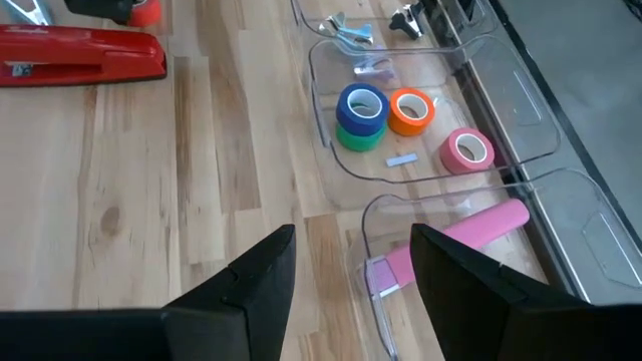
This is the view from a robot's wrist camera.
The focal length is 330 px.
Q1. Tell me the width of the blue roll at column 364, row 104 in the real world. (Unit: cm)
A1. 6.2 centimeters

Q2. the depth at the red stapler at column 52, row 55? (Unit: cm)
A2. 35.8 centimeters

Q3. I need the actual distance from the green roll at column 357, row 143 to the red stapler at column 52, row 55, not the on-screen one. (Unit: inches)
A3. 14.1 inches

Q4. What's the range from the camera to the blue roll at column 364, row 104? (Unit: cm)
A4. 40.8 centimeters

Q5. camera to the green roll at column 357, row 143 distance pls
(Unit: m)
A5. 0.406 meters

